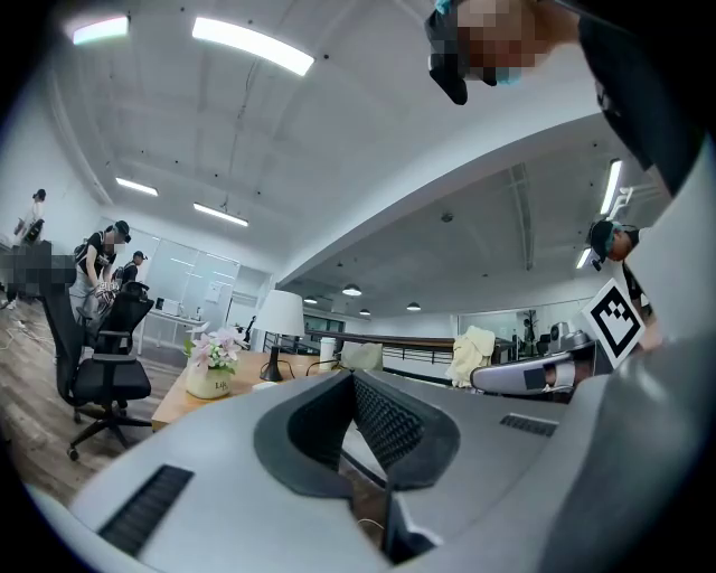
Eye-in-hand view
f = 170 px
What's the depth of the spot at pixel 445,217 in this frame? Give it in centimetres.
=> 248.6 cm
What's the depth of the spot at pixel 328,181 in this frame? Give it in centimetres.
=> 284.7 cm
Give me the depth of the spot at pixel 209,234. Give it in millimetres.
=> 3421 mm
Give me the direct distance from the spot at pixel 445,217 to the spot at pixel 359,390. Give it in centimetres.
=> 307.4 cm
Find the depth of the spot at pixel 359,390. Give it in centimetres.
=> 9.3 cm
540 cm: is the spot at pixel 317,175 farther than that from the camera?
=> no
